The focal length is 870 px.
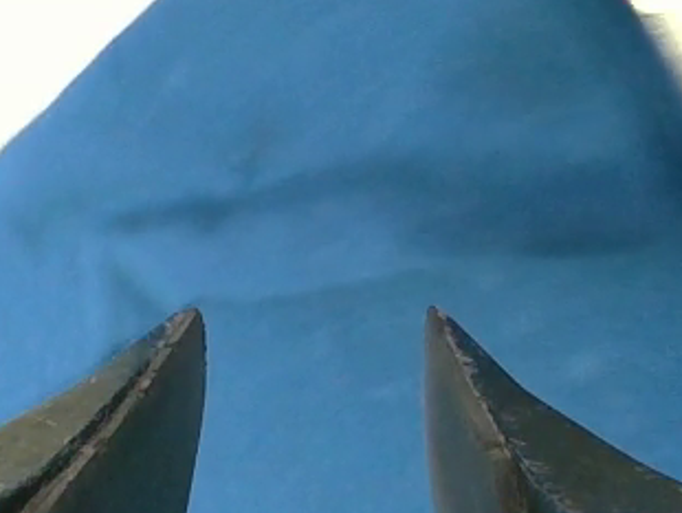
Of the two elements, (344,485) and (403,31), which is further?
(344,485)

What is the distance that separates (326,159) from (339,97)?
0.64 inches

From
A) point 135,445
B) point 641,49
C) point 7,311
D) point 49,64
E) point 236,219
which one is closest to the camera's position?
point 135,445

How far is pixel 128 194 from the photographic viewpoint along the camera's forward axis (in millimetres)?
256

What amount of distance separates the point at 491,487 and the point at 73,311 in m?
0.24

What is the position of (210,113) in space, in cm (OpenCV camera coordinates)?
(-3.4, -3.8, 22.6)

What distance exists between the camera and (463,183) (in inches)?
7.42

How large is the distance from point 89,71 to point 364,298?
0.354ft

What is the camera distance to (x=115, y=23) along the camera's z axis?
0.793 feet

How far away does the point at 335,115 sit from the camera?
20.3 centimetres

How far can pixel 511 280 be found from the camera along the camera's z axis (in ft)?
0.62

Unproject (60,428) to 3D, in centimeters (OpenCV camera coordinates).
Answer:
(-3.1, 1.9, 9.5)

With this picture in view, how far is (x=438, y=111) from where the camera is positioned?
186mm

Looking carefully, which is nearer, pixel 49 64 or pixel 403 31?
pixel 403 31

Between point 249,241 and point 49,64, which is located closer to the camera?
point 249,241

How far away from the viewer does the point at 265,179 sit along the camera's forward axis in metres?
0.22

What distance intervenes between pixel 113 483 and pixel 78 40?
0.19 metres

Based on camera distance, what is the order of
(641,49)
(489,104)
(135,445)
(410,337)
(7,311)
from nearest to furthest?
(135,445) → (641,49) → (489,104) → (410,337) → (7,311)

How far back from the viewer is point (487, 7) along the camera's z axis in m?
0.17

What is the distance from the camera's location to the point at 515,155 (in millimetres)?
178

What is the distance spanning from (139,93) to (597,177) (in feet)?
0.43

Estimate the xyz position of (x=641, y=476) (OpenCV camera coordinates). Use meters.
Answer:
(0.028, 0.020, 0.081)

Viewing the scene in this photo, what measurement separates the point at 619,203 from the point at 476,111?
3.5 centimetres
